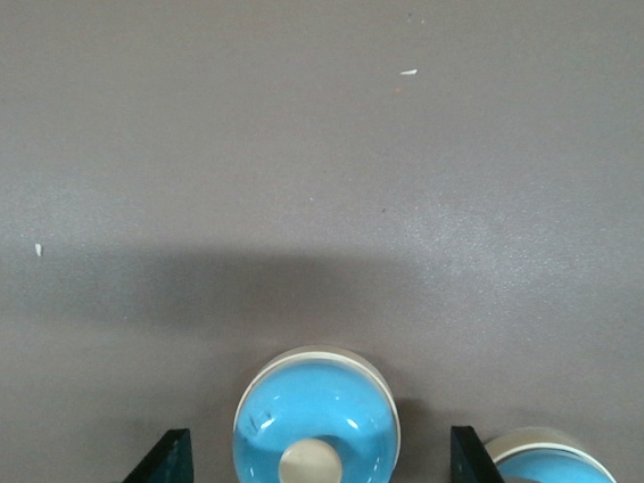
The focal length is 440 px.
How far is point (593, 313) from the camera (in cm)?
17.3
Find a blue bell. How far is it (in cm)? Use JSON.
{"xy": [315, 452], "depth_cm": 13.5}
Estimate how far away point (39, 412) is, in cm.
18.0
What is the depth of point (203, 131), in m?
0.177
